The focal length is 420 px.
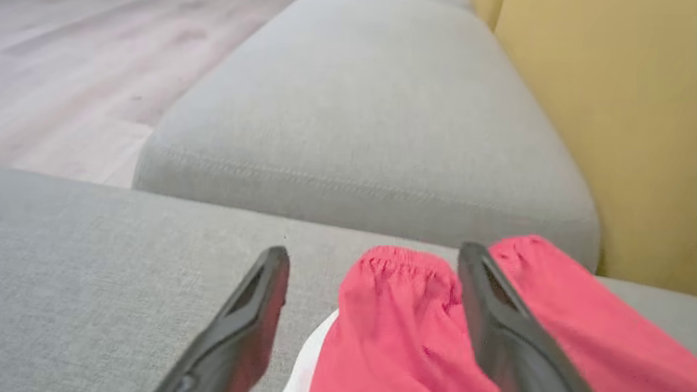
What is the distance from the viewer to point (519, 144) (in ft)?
1.786

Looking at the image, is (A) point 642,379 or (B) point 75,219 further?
(B) point 75,219

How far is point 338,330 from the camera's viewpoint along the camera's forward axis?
0.207 meters

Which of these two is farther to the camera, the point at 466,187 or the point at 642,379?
the point at 466,187

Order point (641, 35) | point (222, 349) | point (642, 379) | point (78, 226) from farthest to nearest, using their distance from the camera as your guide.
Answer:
point (641, 35), point (78, 226), point (642, 379), point (222, 349)

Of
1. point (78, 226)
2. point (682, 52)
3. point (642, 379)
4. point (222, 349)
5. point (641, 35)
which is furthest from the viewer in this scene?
point (641, 35)

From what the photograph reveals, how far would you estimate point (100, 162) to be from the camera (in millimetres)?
1016

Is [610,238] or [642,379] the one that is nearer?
[642,379]

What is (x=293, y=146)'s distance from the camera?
47.4 cm

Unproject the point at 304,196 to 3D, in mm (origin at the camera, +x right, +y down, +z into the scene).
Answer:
(-47, 1, 454)

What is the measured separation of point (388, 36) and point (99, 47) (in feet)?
4.187

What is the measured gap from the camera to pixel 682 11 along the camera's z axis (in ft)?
1.526

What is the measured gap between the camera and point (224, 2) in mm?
2346

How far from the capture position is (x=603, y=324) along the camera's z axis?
21.5 cm

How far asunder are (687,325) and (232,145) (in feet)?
1.468

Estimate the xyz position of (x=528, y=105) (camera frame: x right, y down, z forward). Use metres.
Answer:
(0.292, -0.146, 0.678)

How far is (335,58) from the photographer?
672 mm

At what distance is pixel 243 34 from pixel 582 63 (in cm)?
160.5

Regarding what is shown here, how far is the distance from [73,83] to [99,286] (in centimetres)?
134.8

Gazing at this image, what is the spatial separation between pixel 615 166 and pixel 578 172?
0.139 ft

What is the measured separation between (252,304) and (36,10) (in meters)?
2.315

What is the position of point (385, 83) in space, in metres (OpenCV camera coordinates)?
(0.054, -0.160, 0.611)

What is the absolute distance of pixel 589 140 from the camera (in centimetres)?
58.9
